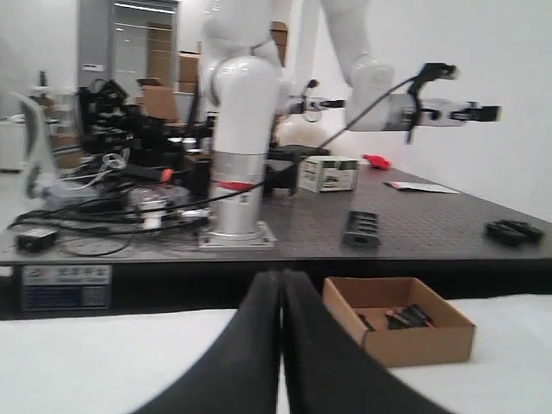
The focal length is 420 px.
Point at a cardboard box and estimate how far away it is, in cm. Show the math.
Location: (323, 172)
Edges: (328, 156), (328, 191)
Apparent span = 191 - 156 = 35 px
Physical span: about 10.2 cm
Depth = focal length * physical span / apparent span = 420 * 10.2 / 35 = 122.4 cm
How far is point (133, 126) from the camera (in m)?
1.157
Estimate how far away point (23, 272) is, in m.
0.616
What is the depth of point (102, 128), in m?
1.122
